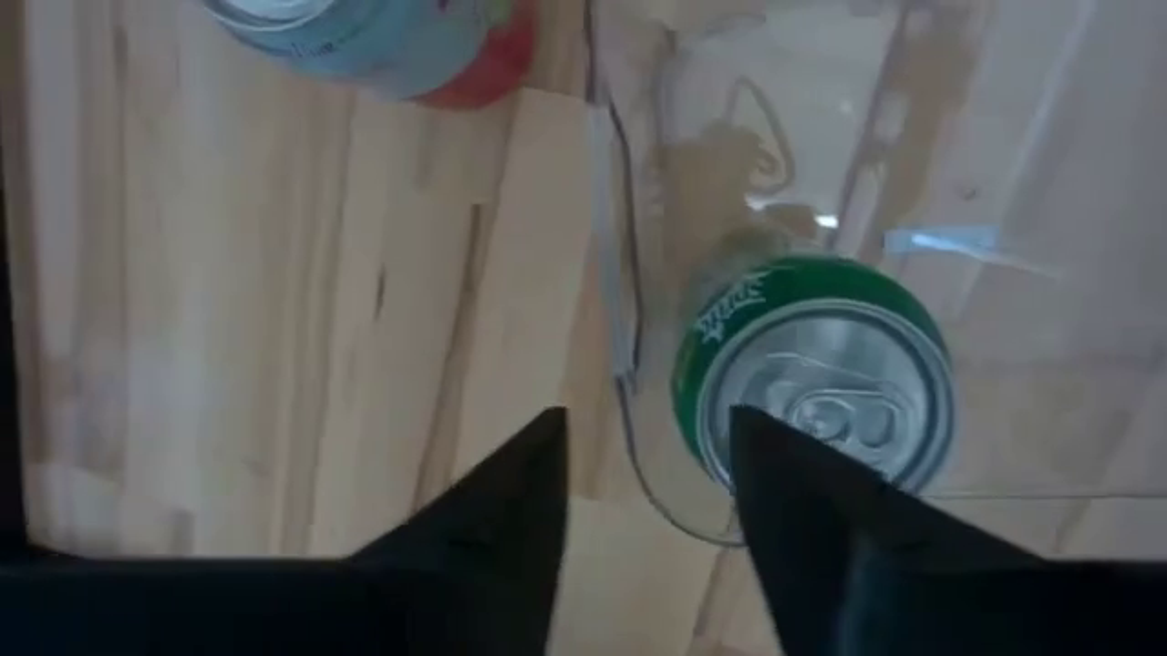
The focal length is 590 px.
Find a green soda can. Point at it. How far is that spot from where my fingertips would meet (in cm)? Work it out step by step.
Where the fingertips would meet: at (642, 436), depth ~ 11.0 cm
Green soda can: at (814, 381), depth ~ 13.1 cm
Forward = object depth - fingertip depth = 13.1 - 11.0 = 2.1 cm
Right of the fingertips ~ 4.0 cm
Down from the fingertips ~ -0.8 cm
Distance = sqrt(forward**2 + right**2 + down**2) = sqrt(2.1**2 + 4.0**2 + (-0.8)**2) = 4.6 cm
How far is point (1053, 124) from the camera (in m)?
0.220
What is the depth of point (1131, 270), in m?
0.228
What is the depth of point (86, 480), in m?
0.334
